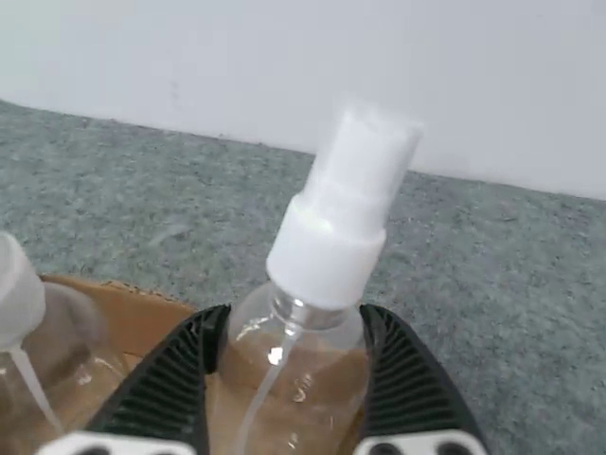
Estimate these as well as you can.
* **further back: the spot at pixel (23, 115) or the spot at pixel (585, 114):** spot at pixel (23, 115)
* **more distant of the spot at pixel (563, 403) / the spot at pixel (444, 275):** spot at pixel (444, 275)
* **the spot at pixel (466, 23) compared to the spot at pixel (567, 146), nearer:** spot at pixel (466, 23)
